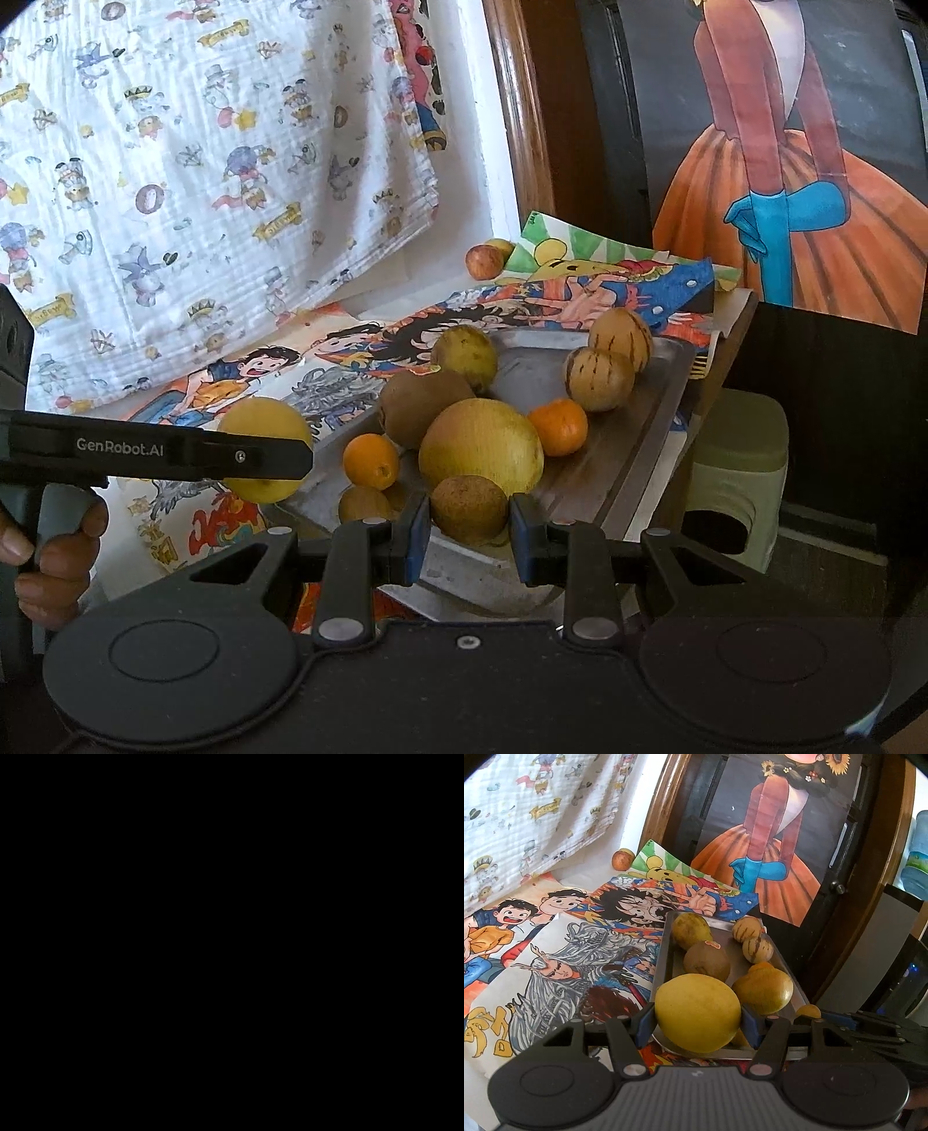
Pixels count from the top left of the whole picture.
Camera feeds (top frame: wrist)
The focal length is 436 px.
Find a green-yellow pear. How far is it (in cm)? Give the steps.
Pixel: (467, 354)
Opposite edges: (440, 335), (496, 374)
Apparent span = √((496 − 440)² + (374 − 335)²) = 68 px
Actual span ≈ 5.1 cm
Distance = focal length × actual span ÷ apparent span = 436 × 5.1 ÷ 68 = 32.7 cm
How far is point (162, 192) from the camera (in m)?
0.353
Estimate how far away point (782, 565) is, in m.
0.740
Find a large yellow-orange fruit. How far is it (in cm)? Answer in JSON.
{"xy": [480, 446], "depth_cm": 19.9}
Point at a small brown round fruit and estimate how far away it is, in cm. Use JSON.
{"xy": [469, 510], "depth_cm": 12.1}
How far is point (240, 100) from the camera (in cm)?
38.0
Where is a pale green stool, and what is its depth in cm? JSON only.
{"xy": [736, 469], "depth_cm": 60.2}
